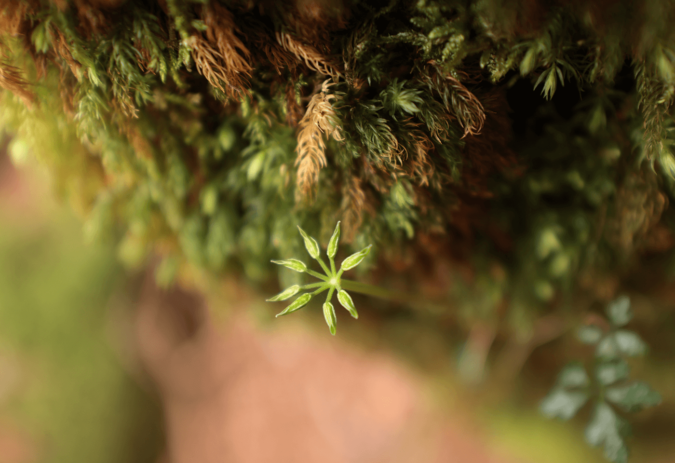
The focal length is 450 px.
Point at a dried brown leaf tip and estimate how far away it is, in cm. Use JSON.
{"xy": [314, 138], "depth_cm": 8.8}
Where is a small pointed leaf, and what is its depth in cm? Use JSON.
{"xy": [633, 396], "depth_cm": 10.9}
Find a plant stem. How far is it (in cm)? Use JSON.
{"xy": [375, 291], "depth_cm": 10.6}
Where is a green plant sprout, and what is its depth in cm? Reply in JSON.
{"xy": [327, 279], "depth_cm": 8.7}
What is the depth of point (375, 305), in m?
0.154
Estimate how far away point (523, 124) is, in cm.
11.0
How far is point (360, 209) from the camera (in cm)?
10.1
